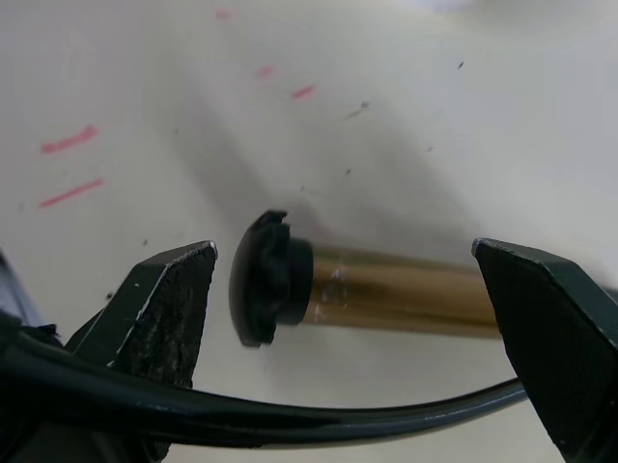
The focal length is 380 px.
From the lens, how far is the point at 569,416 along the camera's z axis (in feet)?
0.217

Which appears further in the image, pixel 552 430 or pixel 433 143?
pixel 433 143

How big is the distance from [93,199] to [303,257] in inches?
3.55

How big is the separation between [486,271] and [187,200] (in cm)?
12.1

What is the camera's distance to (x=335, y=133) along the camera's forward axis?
0.625 feet

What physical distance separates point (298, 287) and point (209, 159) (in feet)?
0.245

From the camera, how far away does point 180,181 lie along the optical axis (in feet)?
0.536

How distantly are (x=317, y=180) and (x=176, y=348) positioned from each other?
12.1 centimetres

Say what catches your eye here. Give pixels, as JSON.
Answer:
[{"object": "thin black hose", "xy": [289, 410]}]

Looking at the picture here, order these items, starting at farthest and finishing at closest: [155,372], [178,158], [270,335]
[178,158]
[270,335]
[155,372]

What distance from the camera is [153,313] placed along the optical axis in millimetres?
64

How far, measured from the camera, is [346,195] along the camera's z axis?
18.3 cm

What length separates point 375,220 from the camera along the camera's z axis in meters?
0.183

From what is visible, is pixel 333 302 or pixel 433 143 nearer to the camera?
pixel 333 302

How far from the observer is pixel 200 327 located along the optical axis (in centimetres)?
8.9

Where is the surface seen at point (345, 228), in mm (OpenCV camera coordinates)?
(18, 0, 177)

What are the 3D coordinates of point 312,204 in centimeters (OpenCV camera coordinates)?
(0.2, -1.1, 17.7)

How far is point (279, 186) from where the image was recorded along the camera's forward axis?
0.175 m
